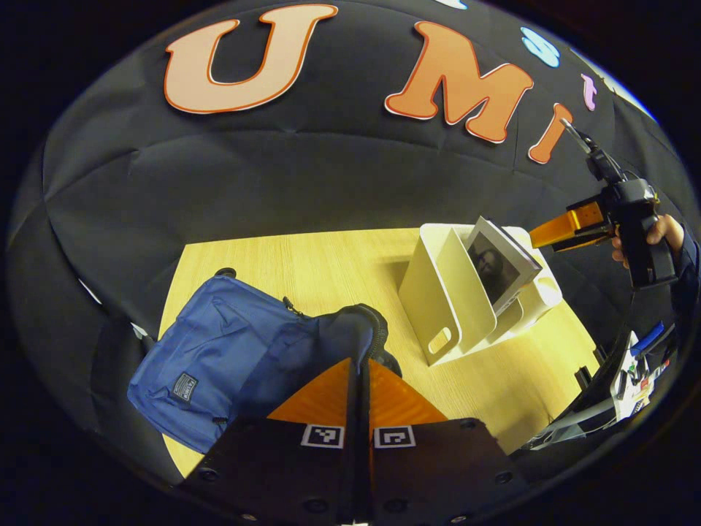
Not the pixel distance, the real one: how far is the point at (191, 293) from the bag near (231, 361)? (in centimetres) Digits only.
26.9
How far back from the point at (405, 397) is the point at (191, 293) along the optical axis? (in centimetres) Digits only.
35.0
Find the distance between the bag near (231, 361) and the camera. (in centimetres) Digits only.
27.3
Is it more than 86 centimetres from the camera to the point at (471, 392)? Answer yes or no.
no
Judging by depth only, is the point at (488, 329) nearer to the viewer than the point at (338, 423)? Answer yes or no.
no
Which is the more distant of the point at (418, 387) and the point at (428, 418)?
point at (418, 387)
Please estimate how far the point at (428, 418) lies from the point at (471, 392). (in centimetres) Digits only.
40.6
